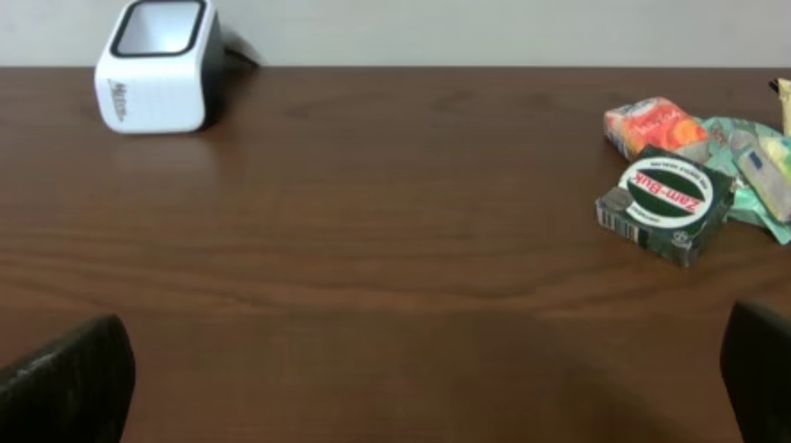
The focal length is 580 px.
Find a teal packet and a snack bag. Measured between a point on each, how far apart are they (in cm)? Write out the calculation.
Teal packet: at (733, 132), depth ~ 42.8 cm
Snack bag: at (649, 121), depth ~ 43.8 cm
Gap across the image ~ 5.9 cm
Depth gap = 43.8 - 42.8 = 1.0 cm
Distance = sqrt(gap across the image**2 + depth gap**2) = sqrt(5.9**2 + 1.0**2) = 6.0 cm
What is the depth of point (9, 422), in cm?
6.7
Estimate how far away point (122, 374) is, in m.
0.090
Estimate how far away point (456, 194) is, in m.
0.418
